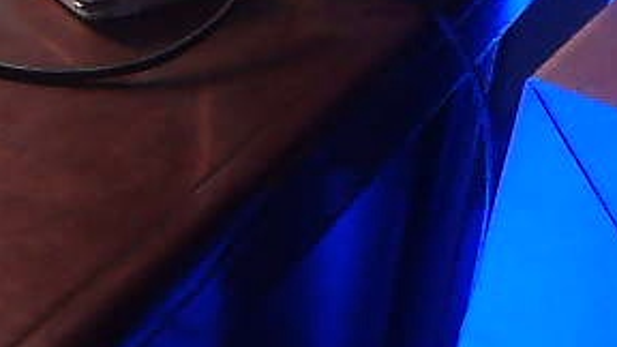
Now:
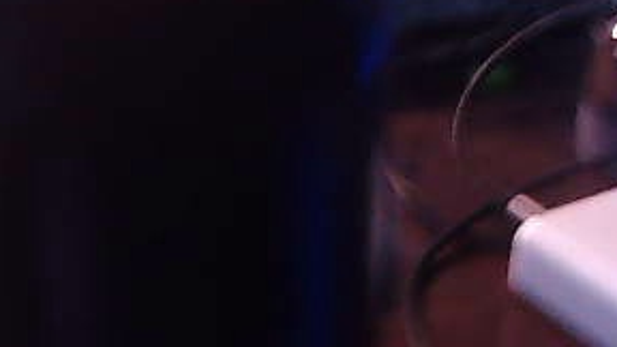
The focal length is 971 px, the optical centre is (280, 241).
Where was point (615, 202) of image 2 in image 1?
out of view
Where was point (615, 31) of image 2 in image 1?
out of view
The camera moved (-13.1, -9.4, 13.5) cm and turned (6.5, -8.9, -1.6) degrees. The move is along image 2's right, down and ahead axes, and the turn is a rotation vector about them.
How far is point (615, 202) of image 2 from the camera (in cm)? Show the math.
Same point in image 1: out of view, so can't triangulate
Depth by eye ~ 33.9 cm
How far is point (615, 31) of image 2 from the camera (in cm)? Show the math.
Same point in image 1: out of view, so can't triangulate
Depth by eye ~ 38.9 cm
